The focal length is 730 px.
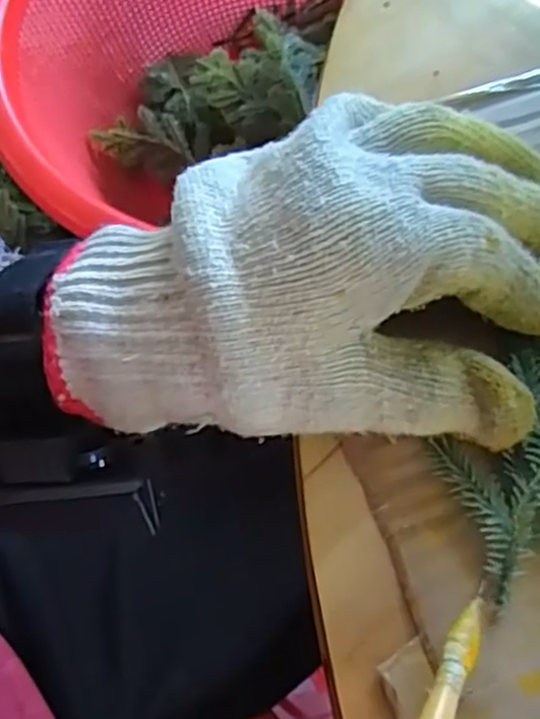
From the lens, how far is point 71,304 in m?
0.223

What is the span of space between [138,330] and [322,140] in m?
0.076

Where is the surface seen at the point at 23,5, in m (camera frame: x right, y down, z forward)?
(-0.182, -0.262, 0.555)

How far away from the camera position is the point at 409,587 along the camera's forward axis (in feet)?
0.709

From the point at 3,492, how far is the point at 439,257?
154 mm

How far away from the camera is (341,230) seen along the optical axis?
0.196m

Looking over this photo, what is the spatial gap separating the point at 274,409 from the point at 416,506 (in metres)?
0.054

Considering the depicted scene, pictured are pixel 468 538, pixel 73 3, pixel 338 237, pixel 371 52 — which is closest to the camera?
pixel 338 237

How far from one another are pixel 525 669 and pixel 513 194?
14.0 centimetres

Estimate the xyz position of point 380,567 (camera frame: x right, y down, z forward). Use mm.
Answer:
(34, 63, 221)

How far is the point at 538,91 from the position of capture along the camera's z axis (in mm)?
286

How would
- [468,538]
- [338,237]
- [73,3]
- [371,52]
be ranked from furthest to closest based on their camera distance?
[73,3] → [371,52] → [468,538] → [338,237]

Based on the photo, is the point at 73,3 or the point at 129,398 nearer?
the point at 129,398

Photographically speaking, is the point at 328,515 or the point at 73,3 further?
the point at 73,3

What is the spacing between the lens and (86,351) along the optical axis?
8.65 inches

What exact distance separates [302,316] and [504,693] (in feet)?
0.387

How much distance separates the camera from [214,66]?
0.583m

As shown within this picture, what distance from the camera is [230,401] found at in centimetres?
21.2

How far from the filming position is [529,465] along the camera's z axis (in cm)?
21.7

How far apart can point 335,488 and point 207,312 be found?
0.073m

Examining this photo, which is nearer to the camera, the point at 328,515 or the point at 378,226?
the point at 378,226

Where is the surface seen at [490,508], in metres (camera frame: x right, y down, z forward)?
(0.065, 0.044, 0.213)

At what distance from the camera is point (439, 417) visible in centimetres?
21.6
